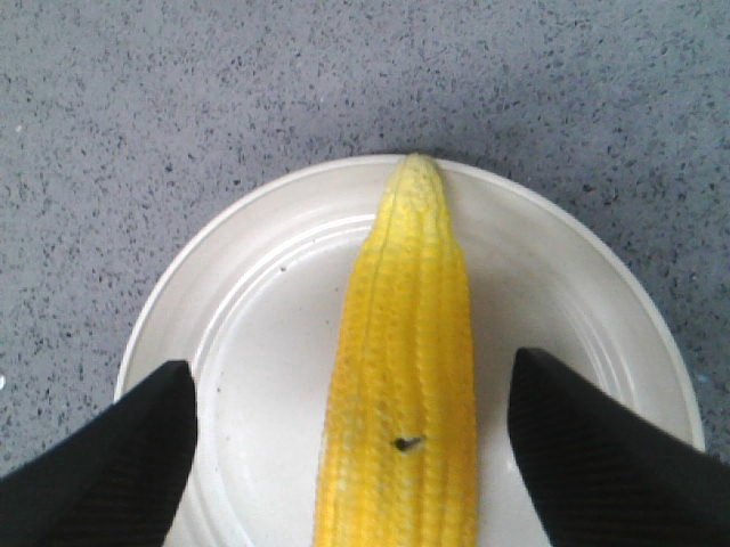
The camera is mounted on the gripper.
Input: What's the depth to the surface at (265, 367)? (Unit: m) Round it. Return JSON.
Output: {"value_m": 0.23}
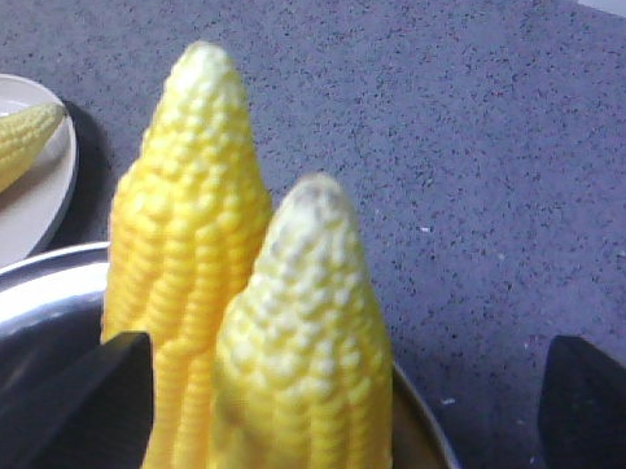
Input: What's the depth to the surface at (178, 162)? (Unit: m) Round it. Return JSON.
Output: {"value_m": 0.15}
